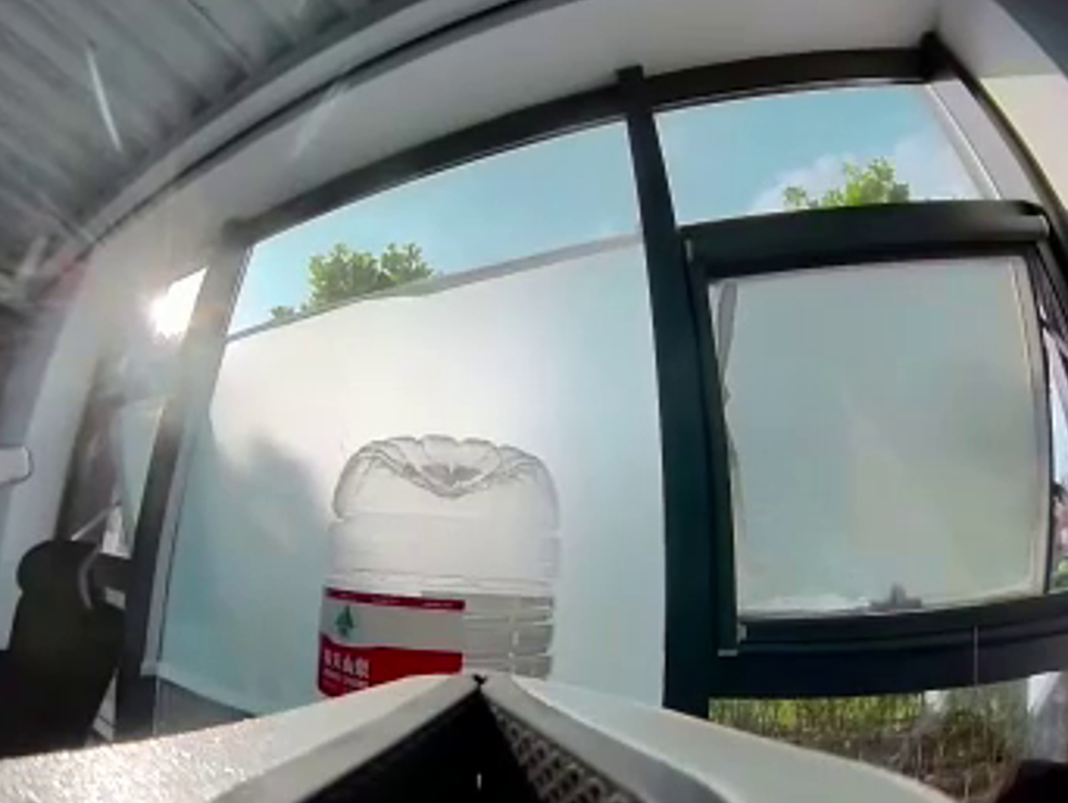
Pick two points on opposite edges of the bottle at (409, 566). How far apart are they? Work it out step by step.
Actual size: about 21.4 cm
Endpoints: (329, 562), (556, 574)
Size in the image = sqrt((556 - 329)^2 + (574 - 562)^2) = 227 px
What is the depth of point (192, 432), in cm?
155.6
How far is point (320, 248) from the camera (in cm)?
156.8
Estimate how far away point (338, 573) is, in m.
0.412
